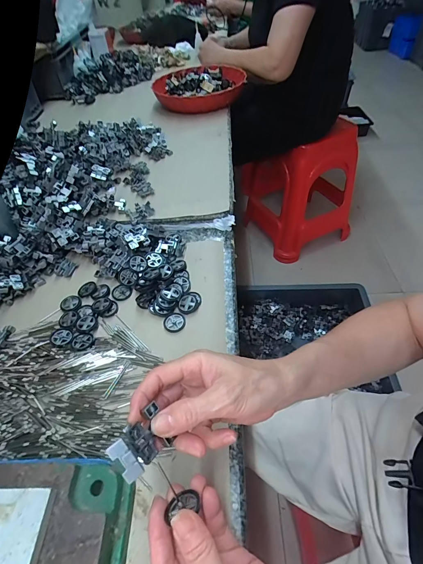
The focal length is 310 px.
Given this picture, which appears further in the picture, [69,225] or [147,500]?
[69,225]

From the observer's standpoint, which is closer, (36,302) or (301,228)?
(36,302)

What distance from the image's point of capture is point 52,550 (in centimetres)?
23.0

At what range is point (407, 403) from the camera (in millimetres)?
443

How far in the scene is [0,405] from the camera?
1.108ft

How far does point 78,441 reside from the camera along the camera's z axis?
1.020 ft

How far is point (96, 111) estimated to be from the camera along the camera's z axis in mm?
904

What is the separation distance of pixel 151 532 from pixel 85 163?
58.3cm

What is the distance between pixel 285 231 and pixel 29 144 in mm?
1013

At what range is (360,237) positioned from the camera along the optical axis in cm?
148.8

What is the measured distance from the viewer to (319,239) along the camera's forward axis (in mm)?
1403

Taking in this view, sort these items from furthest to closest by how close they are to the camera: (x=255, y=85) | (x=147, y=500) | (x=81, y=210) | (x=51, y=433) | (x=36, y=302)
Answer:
(x=255, y=85)
(x=81, y=210)
(x=36, y=302)
(x=51, y=433)
(x=147, y=500)

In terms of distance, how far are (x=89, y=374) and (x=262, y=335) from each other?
712 millimetres

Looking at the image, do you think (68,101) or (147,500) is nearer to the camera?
(147,500)

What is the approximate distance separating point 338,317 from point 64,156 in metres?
0.90

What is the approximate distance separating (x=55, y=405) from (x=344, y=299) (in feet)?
3.04

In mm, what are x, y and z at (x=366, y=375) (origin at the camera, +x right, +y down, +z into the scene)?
(162, 97, 326)

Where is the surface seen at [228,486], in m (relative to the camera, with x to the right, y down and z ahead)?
(0.015, 0.184, 0.282)

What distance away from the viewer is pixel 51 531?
23.6cm

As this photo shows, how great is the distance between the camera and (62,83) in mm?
928

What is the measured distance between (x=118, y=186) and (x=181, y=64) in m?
0.72

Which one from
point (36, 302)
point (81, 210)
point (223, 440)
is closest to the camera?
point (223, 440)

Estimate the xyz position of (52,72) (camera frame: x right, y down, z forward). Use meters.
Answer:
(-0.451, -0.592, 0.883)
